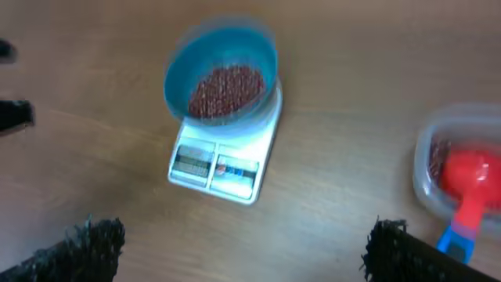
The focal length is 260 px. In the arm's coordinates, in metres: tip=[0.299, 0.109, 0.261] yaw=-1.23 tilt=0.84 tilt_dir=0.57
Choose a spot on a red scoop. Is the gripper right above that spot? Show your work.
Red scoop: pixel (472, 165)
Going straight down, the gripper lands at: (297, 240)
Error right in the picture ≈ 0.196 m
Error up in the picture ≈ 0.077 m
Picture right, in the arm's axes = (cos(yaw), sin(yaw)) = (cos(-1.23), sin(-1.23)) = (0.334, -0.942)
Picture up, in the arm's axes = (-sin(yaw), cos(yaw)) = (0.942, 0.334)
Move = error right · picture right + error up · picture up = 0.196 · (0.334, -0.942) + 0.077 · (0.942, 0.334) = (0.138, -0.159) m
Target = tip + move = (0.299, 0.109) + (0.138, -0.159) = (0.437, -0.050) m
Length of the move = √(0.138² + (-0.159)²) = 0.211 m
Lined up (within 0.02 m)? 0.211 ≥ 0.02, so no
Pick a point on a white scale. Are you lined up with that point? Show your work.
White scale: pixel (221, 153)
Going straight down, the gripper lands at: (297, 240)
Error right in the picture ≈ -0.108 m
Error up in the picture ≈ 0.125 m
Picture right, in the arm's axes = (cos(yaw), sin(yaw)) = (cos(-1.23), sin(-1.23)) = (0.334, -0.942)
Picture up, in the arm's axes = (-sin(yaw), cos(yaw)) = (0.942, 0.334)
Move = error right · picture right + error up · picture up = -0.108 · (0.334, -0.942) + 0.125 · (0.942, 0.334) = (0.082, 0.143) m
Target = tip + move = (0.299, 0.109) + (0.082, 0.143) = (0.381, 0.252) m
Length of the move = √(0.082² + 0.143²) = 0.165 m
Lined up (within 0.02 m)? 0.165 ≥ 0.02, so no
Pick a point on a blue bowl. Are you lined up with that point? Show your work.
Blue bowl: pixel (227, 42)
Going straight down, the gripper lands at: (297, 240)
Error right in the picture ≈ -0.087 m
Error up in the picture ≈ 0.289 m
Picture right, in the arm's axes = (cos(yaw), sin(yaw)) = (cos(-1.23), sin(-1.23)) = (0.334, -0.942)
Picture up, in the arm's axes = (-sin(yaw), cos(yaw)) = (0.942, 0.334)
Move = error right · picture right + error up · picture up = -0.087 · (0.334, -0.942) + 0.289 · (0.942, 0.334) = (0.243, 0.178) m
Target = tip + move = (0.299, 0.109) + (0.243, 0.178) = (0.542, 0.287) m
Length of the move = √(0.243² + 0.178²) = 0.301 m
Lined up (within 0.02 m)? 0.301 ≥ 0.02, so no
